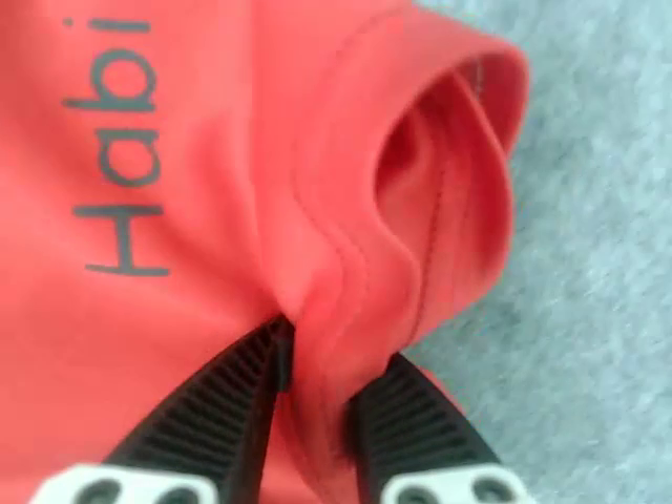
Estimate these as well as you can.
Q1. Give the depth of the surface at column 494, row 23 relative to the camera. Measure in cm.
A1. 14.2

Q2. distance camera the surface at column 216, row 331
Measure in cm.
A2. 13.1

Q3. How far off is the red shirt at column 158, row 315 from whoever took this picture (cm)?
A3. 12.7

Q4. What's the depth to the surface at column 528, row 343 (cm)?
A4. 16.5

